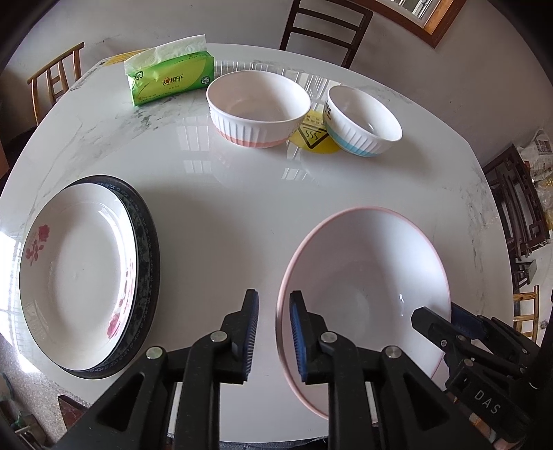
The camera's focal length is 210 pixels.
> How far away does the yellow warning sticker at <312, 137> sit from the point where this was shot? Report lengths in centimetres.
26 centimetres.
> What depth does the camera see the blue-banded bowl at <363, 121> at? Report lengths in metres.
0.27 metres.
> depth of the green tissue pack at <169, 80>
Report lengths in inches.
8 inches.
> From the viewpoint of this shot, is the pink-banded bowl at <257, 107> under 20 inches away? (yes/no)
Yes.
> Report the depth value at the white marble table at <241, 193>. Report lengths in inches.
8 inches.
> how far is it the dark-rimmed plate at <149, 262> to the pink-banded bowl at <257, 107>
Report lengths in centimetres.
23 centimetres.
